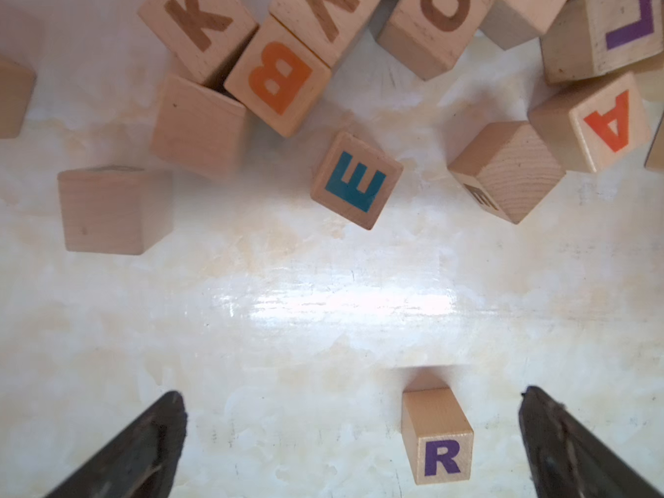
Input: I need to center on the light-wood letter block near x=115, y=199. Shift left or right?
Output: left
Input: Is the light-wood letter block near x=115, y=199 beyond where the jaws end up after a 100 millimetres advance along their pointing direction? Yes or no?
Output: No
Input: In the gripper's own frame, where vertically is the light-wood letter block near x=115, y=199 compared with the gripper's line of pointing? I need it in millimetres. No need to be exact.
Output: Just 37 millimetres up.
